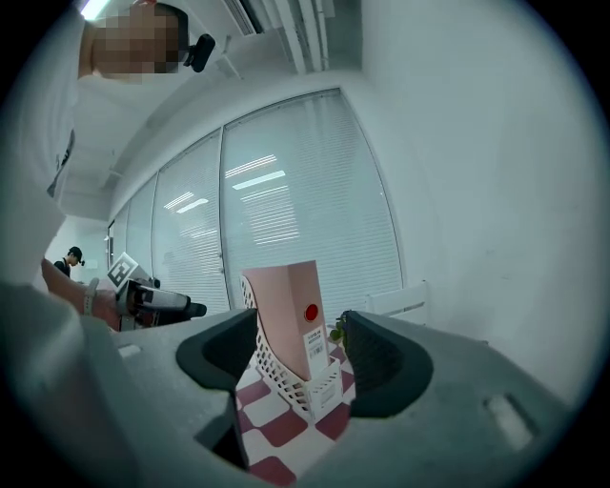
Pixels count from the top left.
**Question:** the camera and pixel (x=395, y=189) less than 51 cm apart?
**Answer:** No.

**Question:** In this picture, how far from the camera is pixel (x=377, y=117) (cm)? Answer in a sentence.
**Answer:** The estimated depth of pixel (x=377, y=117) from the camera is 72.5 cm.

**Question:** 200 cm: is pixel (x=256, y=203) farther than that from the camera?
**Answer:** No.

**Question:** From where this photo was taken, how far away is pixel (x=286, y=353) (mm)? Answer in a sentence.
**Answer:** The camera sees pixel (x=286, y=353) at a depth of 219 mm.

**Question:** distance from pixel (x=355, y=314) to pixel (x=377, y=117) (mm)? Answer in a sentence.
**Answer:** The real-world distance between pixel (x=355, y=314) and pixel (x=377, y=117) is approximately 1185 mm.

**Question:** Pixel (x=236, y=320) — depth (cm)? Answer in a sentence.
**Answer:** From the lens, pixel (x=236, y=320) is about 6.7 cm away.

